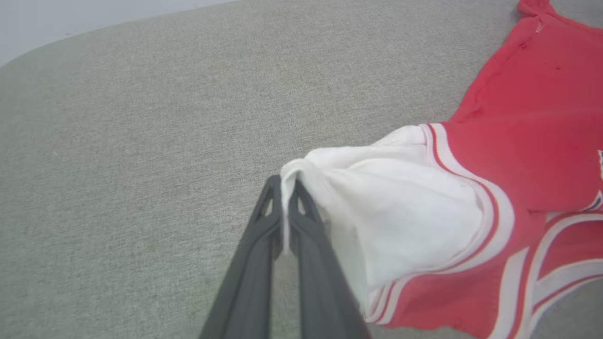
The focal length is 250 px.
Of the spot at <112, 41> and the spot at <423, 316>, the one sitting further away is the spot at <112, 41>.
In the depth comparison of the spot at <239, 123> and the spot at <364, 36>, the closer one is the spot at <239, 123>.
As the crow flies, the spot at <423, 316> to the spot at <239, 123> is 7 inches.
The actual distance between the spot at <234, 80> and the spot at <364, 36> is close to 6 inches.
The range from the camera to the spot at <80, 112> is 9 inches.
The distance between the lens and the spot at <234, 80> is 9 inches.
